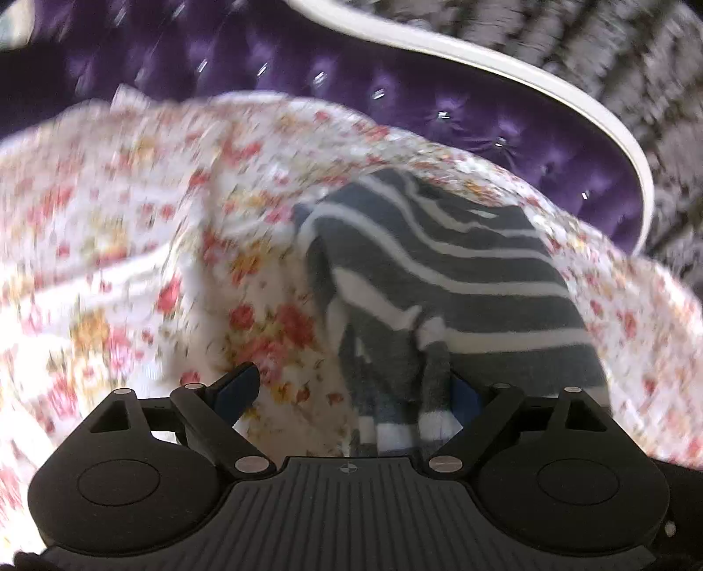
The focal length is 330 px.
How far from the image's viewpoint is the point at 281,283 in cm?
18.8

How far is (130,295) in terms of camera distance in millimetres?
164

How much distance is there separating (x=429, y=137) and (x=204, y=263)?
1.283 feet

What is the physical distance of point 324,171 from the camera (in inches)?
11.78

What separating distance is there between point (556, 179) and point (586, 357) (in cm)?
40.1

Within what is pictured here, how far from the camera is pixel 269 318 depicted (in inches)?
6.73

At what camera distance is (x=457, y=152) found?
0.419m

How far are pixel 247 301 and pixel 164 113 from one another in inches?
12.89

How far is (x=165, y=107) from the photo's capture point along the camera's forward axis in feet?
1.109

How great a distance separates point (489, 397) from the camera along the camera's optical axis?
0.316 ft

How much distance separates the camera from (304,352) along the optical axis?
0.165m

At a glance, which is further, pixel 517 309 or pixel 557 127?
pixel 557 127

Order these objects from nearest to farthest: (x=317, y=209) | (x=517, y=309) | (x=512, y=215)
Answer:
(x=517, y=309), (x=317, y=209), (x=512, y=215)

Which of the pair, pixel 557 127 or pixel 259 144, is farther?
pixel 557 127

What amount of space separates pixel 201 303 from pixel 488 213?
227mm

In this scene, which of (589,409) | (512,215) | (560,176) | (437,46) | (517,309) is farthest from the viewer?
(560,176)

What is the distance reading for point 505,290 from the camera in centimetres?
18.3

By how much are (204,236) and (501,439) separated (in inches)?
7.42

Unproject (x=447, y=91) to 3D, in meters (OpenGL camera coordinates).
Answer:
(0.144, 0.290, -0.390)

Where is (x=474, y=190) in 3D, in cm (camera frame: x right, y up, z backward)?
(15.9, 12.8, -37.3)

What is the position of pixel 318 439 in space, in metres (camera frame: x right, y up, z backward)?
(-0.013, -0.068, -0.141)

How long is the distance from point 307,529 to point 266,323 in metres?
0.132
